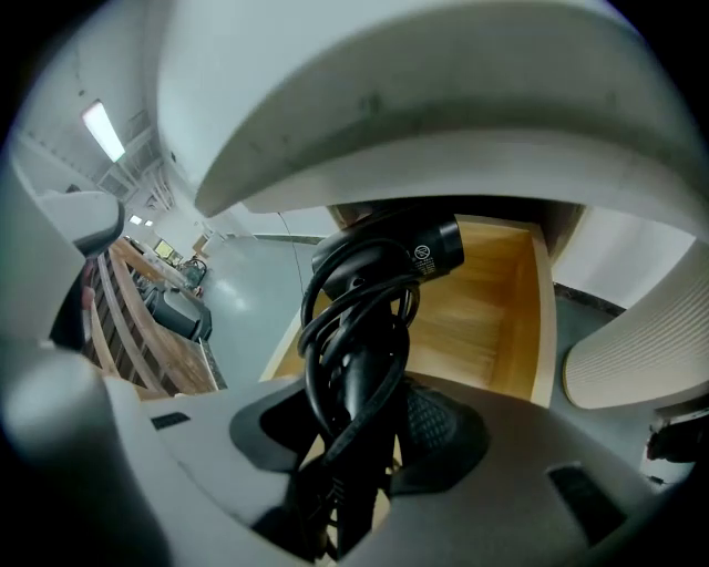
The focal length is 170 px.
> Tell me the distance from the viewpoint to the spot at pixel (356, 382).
The camera is 81 mm from the spot at pixel (356, 382).
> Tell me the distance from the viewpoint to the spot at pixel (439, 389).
The camera is 69 mm from the spot at pixel (439, 389).
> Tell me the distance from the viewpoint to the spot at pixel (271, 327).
The camera is 1182 mm from the spot at pixel (271, 327).
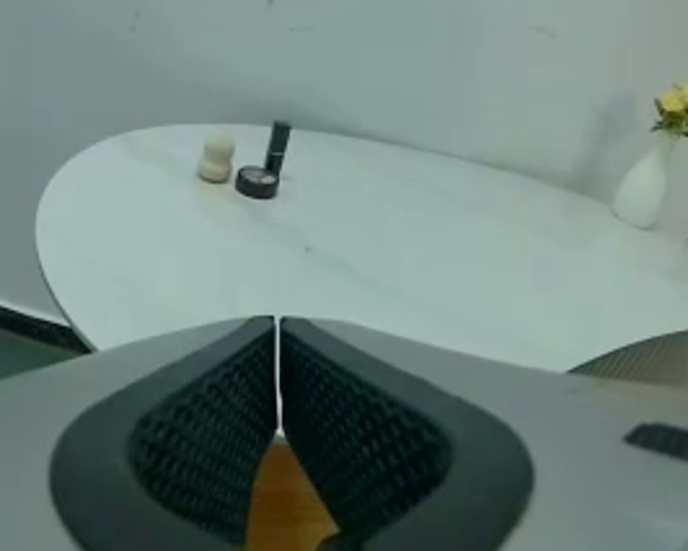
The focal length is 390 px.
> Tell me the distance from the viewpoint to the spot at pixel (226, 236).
The camera is 368 mm from the spot at pixel (226, 236).
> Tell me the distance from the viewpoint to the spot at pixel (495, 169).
The camera is 887 mm from the spot at pixel (495, 169).
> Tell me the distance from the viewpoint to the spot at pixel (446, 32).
The camera is 692 mm from the spot at pixel (446, 32).
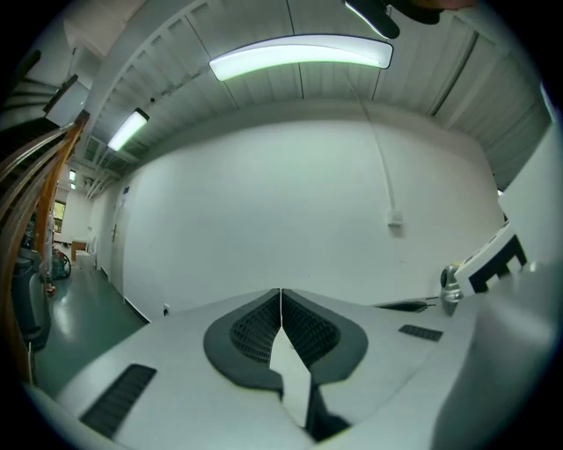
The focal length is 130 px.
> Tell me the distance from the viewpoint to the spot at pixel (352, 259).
The camera is 708 mm from the spot at pixel (352, 259).
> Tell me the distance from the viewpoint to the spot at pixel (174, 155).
The camera is 1362 mm from the spot at pixel (174, 155).
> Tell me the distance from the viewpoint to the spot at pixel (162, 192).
The camera is 1239 mm from the spot at pixel (162, 192).
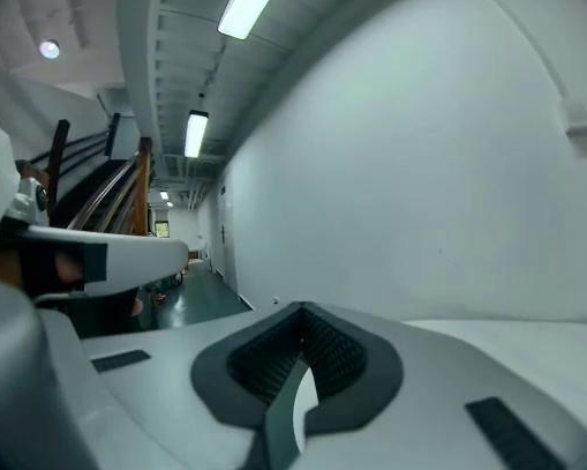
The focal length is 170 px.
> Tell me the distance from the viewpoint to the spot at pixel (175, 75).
The camera is 1247 mm from the spot at pixel (175, 75).
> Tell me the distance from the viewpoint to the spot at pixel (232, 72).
The camera is 1389 mm from the spot at pixel (232, 72).
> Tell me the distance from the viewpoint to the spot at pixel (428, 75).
The camera is 398 mm from the spot at pixel (428, 75).
